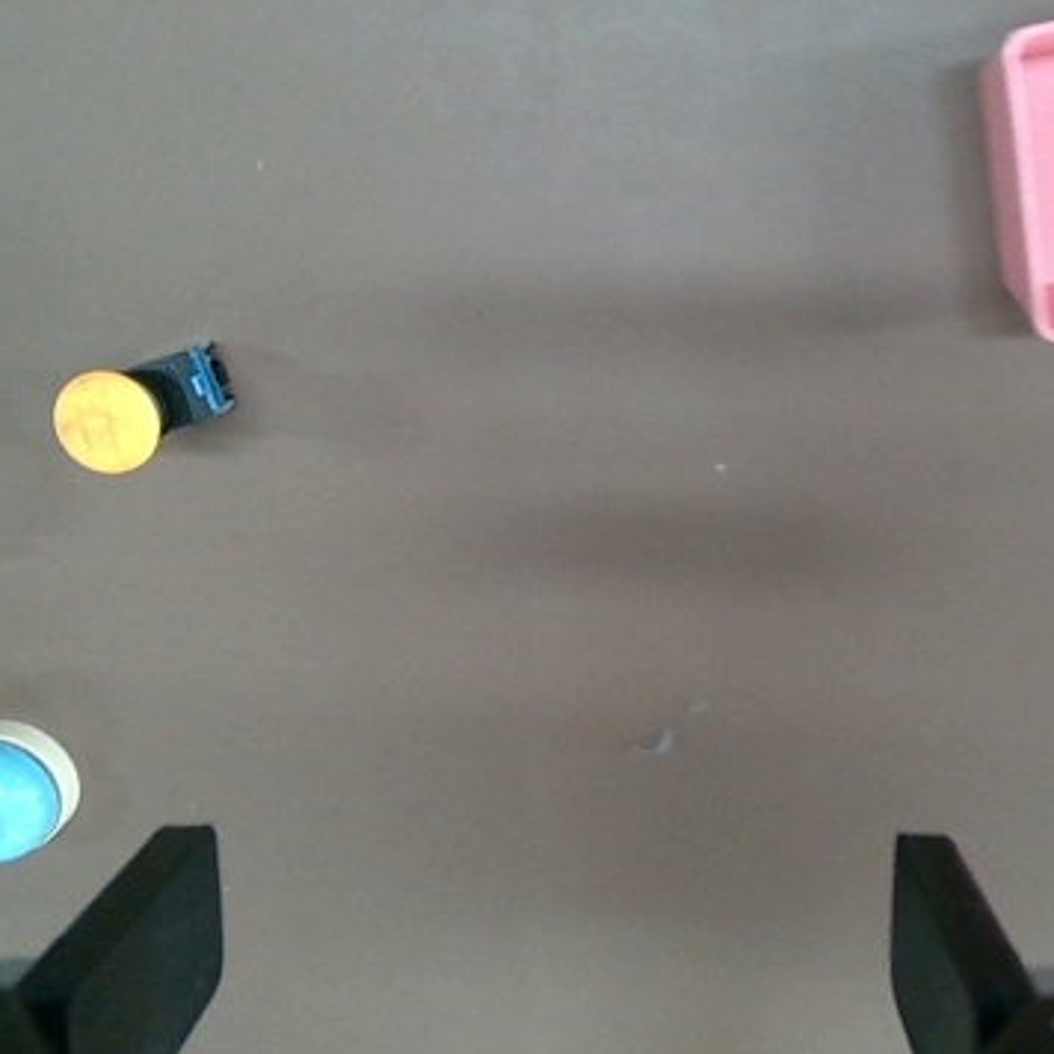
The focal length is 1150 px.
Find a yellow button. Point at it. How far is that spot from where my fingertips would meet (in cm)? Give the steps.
Where the fingertips would meet: at (568, 862), depth ≈ 16.4 cm
Yellow button: at (108, 418), depth ≈ 42.0 cm
Ahead = object depth − fingertip depth = 42.0 − 16.4 = 25.6 cm
Right of the fingertips ≈ -18.7 cm
Down from the fingertips ≈ -7.0 cm
Total distance = √(ahead² + right² + down²) = √(25.6² + (-18.7)² + (-7.0)²) = 32.5 cm
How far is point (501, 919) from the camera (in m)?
0.561
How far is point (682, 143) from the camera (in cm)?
46.1
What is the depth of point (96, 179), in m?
0.472
